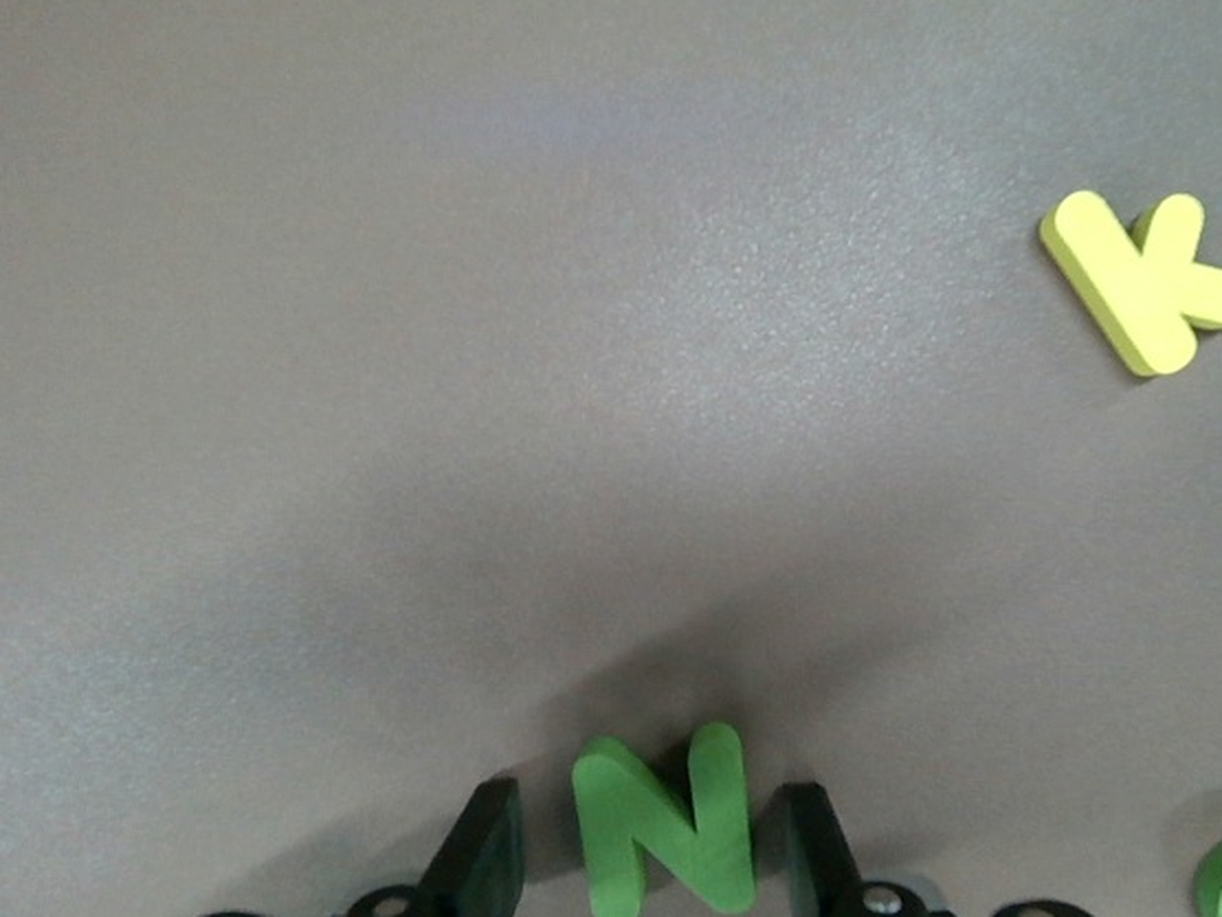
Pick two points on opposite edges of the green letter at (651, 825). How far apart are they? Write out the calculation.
Real span ≈ 2.9 cm
Opposite edges: (582, 833), (748, 816)
Apparent span = √((748 − 582)² + (833 − 816)²) = 167 px
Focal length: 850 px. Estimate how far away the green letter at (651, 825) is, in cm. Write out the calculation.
Depth = focal length × real span ÷ apparent span = 850 × 2.9 ÷ 167 = 14.8 cm
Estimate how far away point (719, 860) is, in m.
0.146
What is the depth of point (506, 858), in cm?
14.7
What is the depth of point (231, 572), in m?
0.151
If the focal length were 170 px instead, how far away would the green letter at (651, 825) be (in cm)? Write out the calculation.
Depth = focal length × real span ÷ apparent span = 170 × 2.9 ÷ 167 = 3.0 cm
